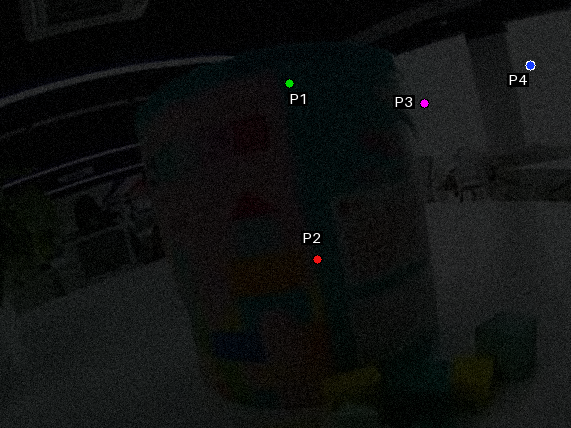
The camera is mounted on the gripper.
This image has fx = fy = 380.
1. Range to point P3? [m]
It's about 5.252 metres away.
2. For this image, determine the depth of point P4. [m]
About 3.865 metres.
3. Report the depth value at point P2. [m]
0.195 metres.
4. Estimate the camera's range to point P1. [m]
That's 0.186 metres.
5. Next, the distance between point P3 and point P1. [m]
Close to 5.685 metres.
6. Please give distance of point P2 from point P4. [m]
Straight line: 5.151 metres.
